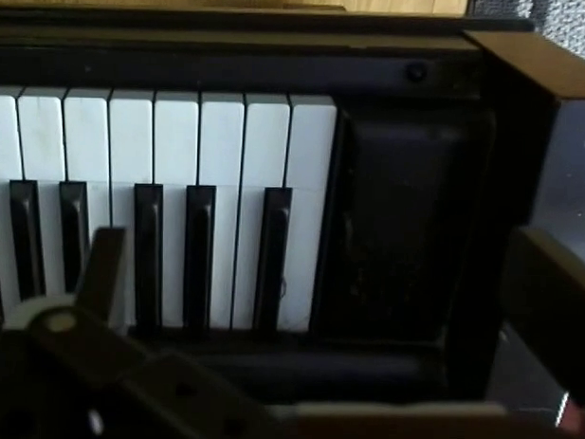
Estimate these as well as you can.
Tell me how far into the scene the surface at (59, 236) sits, measured from the camera. Answer: 37.3 centimeters
Based on this photo, what's the distance between the surface at (59, 236) and the surface at (399, 140)? Answer: 18.9 centimeters
The surface at (263, 65) — depth? Answer: 35.8 centimeters
The surface at (319, 282) or the surface at (572, 102), which one's closer? Answer: the surface at (572, 102)
Distance of the surface at (451, 122) from the lens? Answer: 36.3 centimeters
Check: the surface at (399, 140) nearer than 79 centimeters to camera? (Y/N) Answer: Y
distance from camera to the surface at (229, 273)? Answer: 39.9 centimeters
